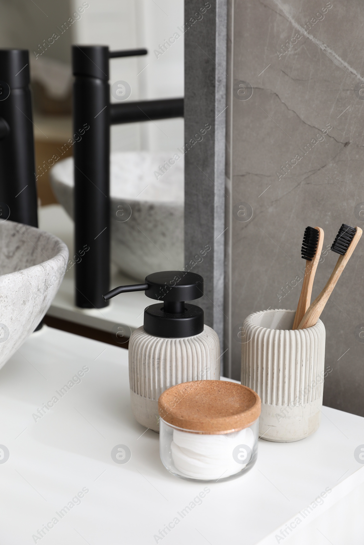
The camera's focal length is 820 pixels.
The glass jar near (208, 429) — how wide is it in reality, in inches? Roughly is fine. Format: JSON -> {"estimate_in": 3}
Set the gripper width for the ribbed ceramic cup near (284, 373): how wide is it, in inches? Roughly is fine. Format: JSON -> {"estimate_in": 3}
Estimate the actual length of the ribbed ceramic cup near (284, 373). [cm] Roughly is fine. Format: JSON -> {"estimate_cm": 12}
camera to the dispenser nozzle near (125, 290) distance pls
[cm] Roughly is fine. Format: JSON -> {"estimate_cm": 74}
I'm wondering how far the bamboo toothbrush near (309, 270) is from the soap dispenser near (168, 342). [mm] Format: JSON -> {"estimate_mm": 141}
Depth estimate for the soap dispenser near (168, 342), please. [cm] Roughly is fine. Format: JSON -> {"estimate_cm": 72}
